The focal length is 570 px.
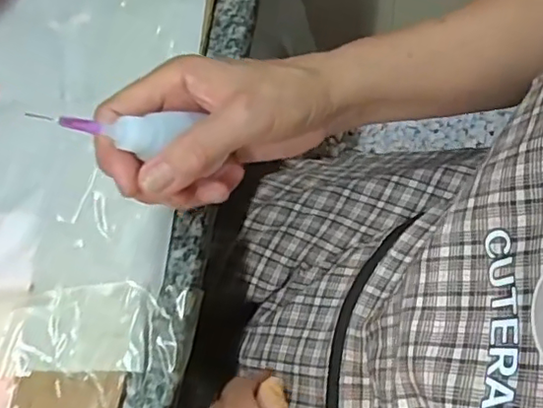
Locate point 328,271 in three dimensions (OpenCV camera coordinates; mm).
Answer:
(44, 48, 419)

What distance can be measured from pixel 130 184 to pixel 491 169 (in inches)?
6.66

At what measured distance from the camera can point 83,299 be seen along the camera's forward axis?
359 millimetres

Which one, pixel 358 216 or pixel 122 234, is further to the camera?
pixel 358 216

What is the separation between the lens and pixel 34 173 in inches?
15.54

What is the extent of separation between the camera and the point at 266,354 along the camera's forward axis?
1.380 feet

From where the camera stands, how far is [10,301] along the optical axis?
364mm

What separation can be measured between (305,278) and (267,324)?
4.2cm

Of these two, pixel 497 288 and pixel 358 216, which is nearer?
pixel 497 288

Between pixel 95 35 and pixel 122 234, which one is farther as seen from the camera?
pixel 95 35

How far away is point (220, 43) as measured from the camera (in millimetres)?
426

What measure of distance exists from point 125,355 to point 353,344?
0.133 m

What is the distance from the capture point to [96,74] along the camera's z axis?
0.426 meters

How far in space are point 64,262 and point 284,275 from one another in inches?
5.95

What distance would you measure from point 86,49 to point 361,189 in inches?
8.69

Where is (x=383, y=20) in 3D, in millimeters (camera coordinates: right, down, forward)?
(308, -505, 1496)

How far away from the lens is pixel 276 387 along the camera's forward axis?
0.380m

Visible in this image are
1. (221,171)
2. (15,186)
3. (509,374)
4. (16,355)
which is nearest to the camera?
(509,374)

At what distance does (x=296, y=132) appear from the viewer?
0.303 metres

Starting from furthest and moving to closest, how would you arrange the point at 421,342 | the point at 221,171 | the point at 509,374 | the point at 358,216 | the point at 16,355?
1. the point at 358,216
2. the point at 16,355
3. the point at 221,171
4. the point at 421,342
5. the point at 509,374

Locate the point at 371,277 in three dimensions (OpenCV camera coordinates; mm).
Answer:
(69, 49, 386)

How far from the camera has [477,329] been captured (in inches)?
9.32

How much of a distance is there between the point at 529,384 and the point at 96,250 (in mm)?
257
